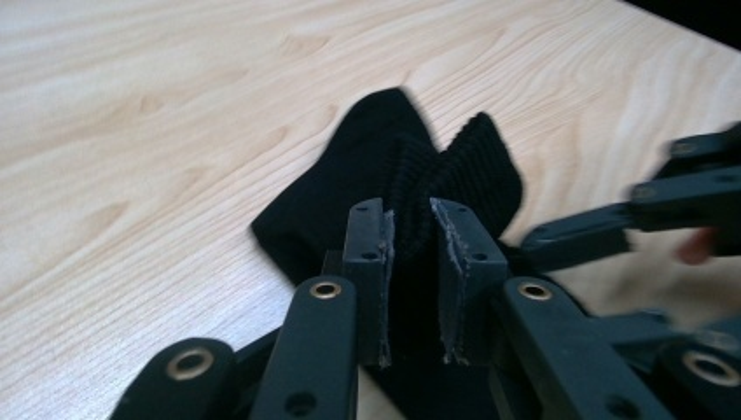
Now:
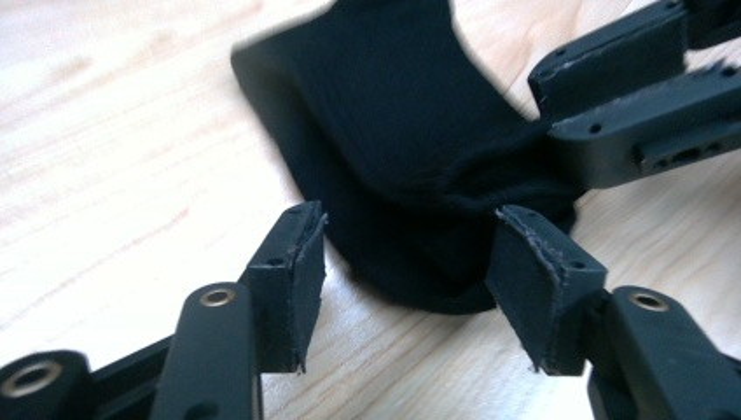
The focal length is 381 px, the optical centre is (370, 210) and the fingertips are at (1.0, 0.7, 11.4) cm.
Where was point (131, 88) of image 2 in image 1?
[169, 239]
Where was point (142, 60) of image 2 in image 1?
[177, 206]
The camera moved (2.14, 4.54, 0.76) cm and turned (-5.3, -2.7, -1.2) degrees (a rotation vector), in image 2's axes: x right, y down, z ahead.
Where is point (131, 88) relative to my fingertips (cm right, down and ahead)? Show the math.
Same point in image 1: (169, 239)
Lens distortion: small
Corrected for the turn = (169, 239) rotated by (5.3, 2.7, 1.2) degrees = (192, 200)
Disparity in y = 200 − 88 = 112 px
Pixels from centre = 200 − 210 = -10 px
Depth = (focal length × move down − pixels from centre × move ahead) ÷ disparity = (381 × 4.54 − (-10) × 0.76) ÷ 112 = (1729.74 − (-7.6)) ÷ 112 = 1737.34 ÷ 112 = 15.5 cm
Right of the camera = (x − centre x) × depth ÷ focal length = (131 − 370) × 15.5 ÷ 381 = -9.7 cm
Down from the camera = (y − centre y) × depth ÷ focal length = (88 − 210) × 15.5 ÷ 381 = -5.0 cm
From the fingertips = (right, down, depth) − fingertips = (-9.7, -5.0, 15.5) − (1.0, 0.7, 11.4) = (-10.7, -5.7, 4.1) cm
Is that point where the fingertips would close? no
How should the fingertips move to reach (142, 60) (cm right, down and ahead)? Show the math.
Same point in image 1: (177, 206)
Lens distortion: small
Corrected for the turn = (177, 206) rotated by (5.3, 2.7, 1.2) degrees = (199, 167)
Disparity in y = 167 − 60 = 107 px
Pixels from centre = 167 − 210 = -43 px
Depth = (focal length × move down − pixels from centre × move ahead) ÷ disparity = (381 × 4.54 − (-43) × 0.76) ÷ 107 = (1729.74 − (-32.68)) ÷ 107 = 1762.42 ÷ 107 = 16.5 cm
Right of the camera ≈ -10.1 cm
Down from the camera ≈ -6.5 cm
From the fingertips = (right, down, depth) − fingertips = (-10.1, -6.5, 16.5) − (1.0, 0.7, 11.4) = (-11.1, -7.2, 5.1) cm
Is that point where the fingertips would close? no
